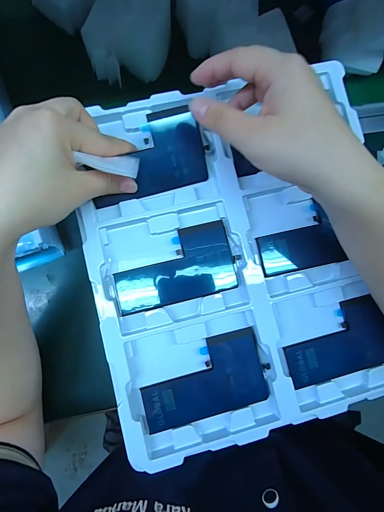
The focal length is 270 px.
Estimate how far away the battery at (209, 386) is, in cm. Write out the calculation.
Endpoints: (141, 399), (261, 362)
Physical span ~ 11.0 cm
Apparent span = sqrt((261 - 141)**2 + (399 - 362)**2) = 126 px
Distance from the camera = focal length * physical span / apparent span = 270 * 11.0 / 126 = 23.6 cm
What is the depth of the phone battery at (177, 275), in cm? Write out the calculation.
Endpoints: (114, 283), (232, 254)
Physical span ~ 11.2 cm
Apparent span = sqrt((232 - 114)**2 + (283 - 254)**2) = 122 px
Distance from the camera = focal length * physical span / apparent span = 270 * 11.2 / 122 = 24.8 cm
